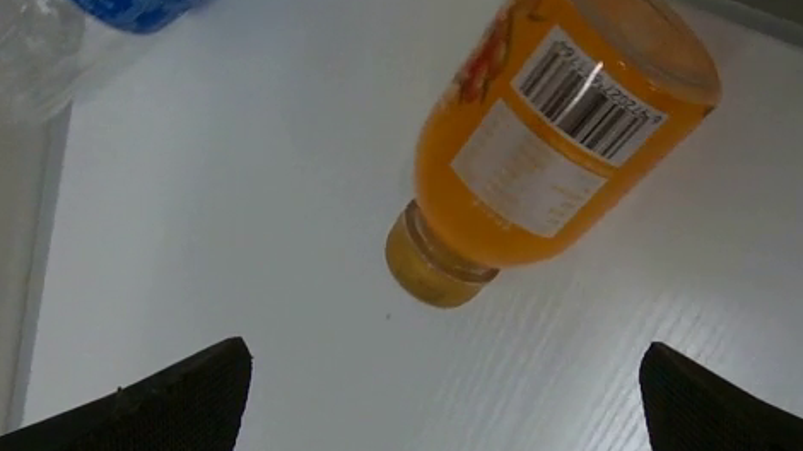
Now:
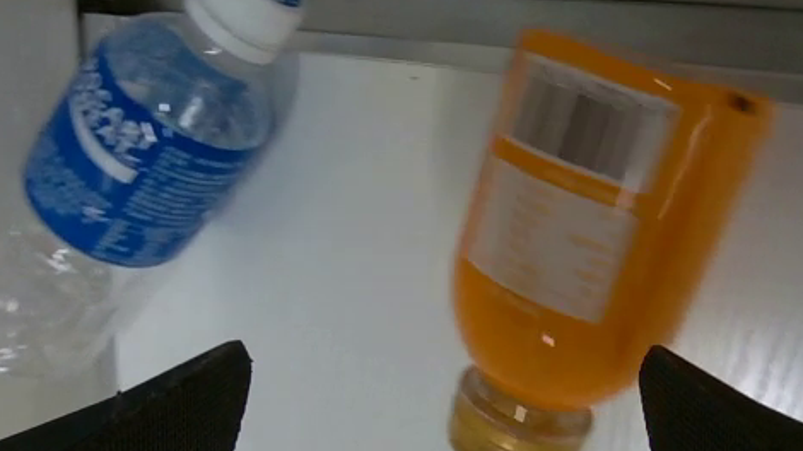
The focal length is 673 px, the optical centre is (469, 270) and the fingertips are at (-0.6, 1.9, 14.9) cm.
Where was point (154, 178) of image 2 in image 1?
out of view
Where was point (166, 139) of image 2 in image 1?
out of view
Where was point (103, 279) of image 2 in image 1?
[84, 32]
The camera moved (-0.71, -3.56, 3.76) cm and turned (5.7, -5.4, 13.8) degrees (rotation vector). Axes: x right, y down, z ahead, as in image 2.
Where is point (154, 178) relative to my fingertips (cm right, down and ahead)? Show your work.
Same point in image 1: out of view, so can't triangulate
Estimated depth ≈ 21.9 cm
Right of the camera = (x - centre x) × depth / focal length = (154 - 469) × 21.9 / 673 = -10.3 cm
Down from the camera = (y - centre y) × depth / focal length = (178 - 270) × 21.9 / 673 = -3.0 cm
From the fingertips = (right, down, depth) - fingertips = (-10.3, -3.0, 21.9) - (-0.6, 1.9, 14.9) = (-9.7, -4.9, 7.0) cm
Between the fingers? no
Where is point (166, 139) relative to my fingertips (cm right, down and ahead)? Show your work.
Same point in image 1: out of view, so can't triangulate
Estimated depth ≈ 21.2 cm
Right of the camera = (x - centre x) × depth / focal length = (166 - 469) × 21.2 / 673 = -9.5 cm
Down from the camera = (y - centre y) × depth / focal length = (139 - 270) × 21.2 / 673 = -4.1 cm
From the fingertips = (right, down, depth) - fingertips = (-9.5, -4.1, 21.2) - (-0.6, 1.9, 14.9) = (-8.9, -6.0, 6.3) cm
Between the fingers? no
